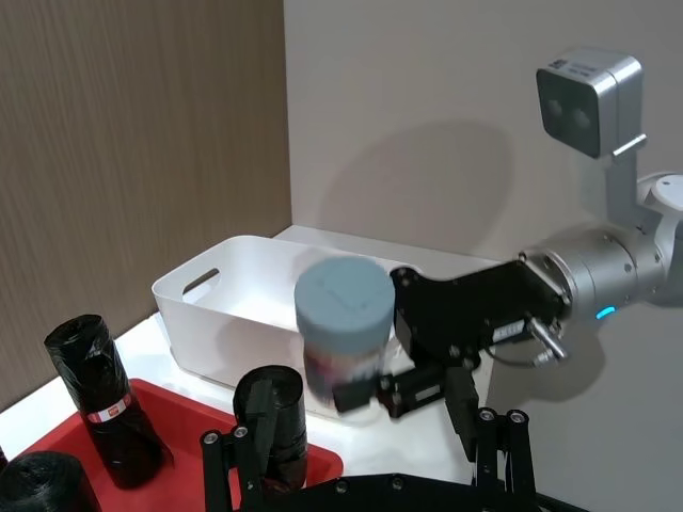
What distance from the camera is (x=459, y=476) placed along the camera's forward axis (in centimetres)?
39.7

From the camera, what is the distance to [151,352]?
22.12 inches

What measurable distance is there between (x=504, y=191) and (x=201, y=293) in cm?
55.0

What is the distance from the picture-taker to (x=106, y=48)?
19.57 inches

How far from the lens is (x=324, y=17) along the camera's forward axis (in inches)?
30.39

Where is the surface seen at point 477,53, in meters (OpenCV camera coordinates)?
(0.224, -0.328, 0.695)

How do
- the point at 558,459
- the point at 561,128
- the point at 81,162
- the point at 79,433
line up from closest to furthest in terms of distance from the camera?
1. the point at 561,128
2. the point at 79,433
3. the point at 81,162
4. the point at 558,459

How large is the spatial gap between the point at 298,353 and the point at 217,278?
9.55 inches

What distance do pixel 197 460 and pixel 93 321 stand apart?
6.68 inches

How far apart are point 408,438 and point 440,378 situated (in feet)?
0.830

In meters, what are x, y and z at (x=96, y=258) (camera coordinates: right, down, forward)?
(-0.318, 0.010, 0.538)

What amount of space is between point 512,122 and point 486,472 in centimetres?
69.2

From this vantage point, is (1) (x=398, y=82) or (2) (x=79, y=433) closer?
(2) (x=79, y=433)

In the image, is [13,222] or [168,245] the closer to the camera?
[13,222]

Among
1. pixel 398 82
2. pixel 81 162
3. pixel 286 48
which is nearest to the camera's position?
pixel 81 162

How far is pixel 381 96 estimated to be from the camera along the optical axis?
785 mm

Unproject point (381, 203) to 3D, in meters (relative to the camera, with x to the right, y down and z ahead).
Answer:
(0.079, -0.098, 0.867)

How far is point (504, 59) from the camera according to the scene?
26.86 inches

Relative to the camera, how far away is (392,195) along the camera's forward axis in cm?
85.1

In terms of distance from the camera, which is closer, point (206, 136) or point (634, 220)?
point (634, 220)

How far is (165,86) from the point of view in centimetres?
58.6

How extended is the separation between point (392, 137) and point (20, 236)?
0.603 meters

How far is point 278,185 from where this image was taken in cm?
89.8
